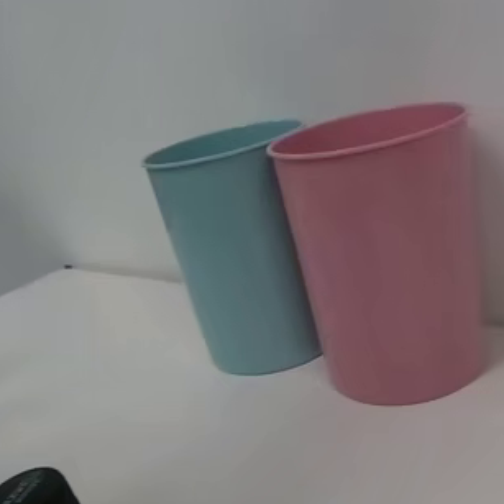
To get to the pink bin at [384, 233], must the light blue bin at [224, 212] move right or left in the picture? right
Would a finger opening of 290 mm be wide enough for the pink bin at [384, 233]? yep
